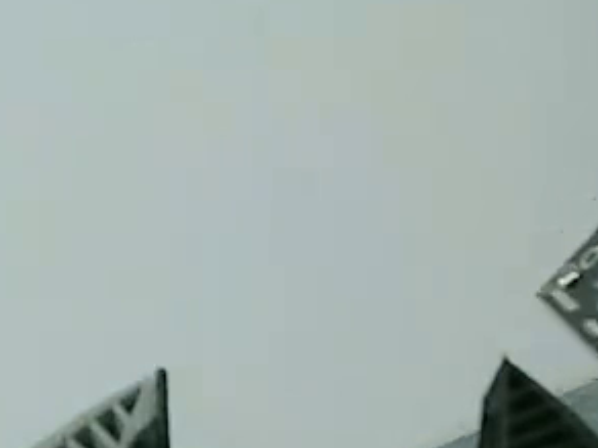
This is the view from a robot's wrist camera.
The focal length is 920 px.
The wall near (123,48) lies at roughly 43.5 cm from the camera.
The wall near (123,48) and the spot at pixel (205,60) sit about 3.9 cm from each other.
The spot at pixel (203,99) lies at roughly 44.2 cm from the camera.
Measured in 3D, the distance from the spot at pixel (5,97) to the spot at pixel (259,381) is 18.7 cm.
